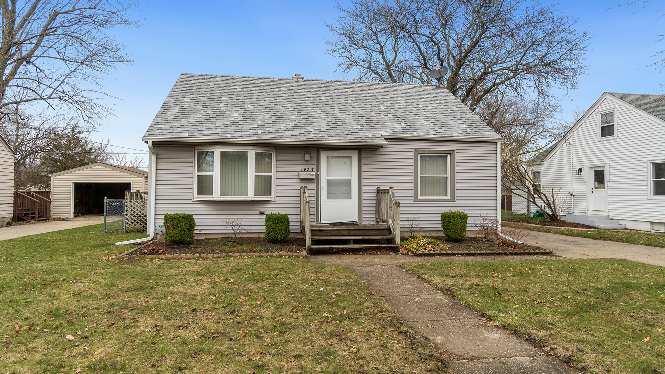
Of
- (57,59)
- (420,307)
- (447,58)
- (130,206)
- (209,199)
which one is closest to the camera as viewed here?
(420,307)

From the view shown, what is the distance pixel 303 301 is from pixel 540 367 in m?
2.65

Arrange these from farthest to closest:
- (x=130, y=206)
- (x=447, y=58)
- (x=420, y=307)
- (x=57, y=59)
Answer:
(x=447, y=58) → (x=57, y=59) → (x=130, y=206) → (x=420, y=307)

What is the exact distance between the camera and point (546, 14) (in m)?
16.9

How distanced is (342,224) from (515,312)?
600 centimetres

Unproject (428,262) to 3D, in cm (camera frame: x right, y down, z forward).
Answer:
(193, 152, 710)

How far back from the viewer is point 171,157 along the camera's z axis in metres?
9.20

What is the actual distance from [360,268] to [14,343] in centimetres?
474

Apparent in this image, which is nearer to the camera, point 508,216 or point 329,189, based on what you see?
point 329,189

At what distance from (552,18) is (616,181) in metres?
8.22

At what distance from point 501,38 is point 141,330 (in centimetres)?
1971

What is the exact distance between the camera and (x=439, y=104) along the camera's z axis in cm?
1196

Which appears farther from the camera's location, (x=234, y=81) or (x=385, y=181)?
(x=234, y=81)

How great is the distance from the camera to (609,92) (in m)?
14.6

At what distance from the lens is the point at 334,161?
32.6ft

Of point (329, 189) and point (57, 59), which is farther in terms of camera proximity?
point (57, 59)

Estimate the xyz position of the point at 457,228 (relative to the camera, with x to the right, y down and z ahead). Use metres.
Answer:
(3.28, 1.09, 9.33)

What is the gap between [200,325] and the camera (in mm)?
3756

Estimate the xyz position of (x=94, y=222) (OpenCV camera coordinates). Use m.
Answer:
(-11.33, 1.69, 16.84)

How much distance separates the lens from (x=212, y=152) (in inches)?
364

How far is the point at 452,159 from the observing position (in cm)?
1038

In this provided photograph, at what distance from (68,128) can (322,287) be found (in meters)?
24.1

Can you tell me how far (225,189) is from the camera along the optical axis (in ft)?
30.5
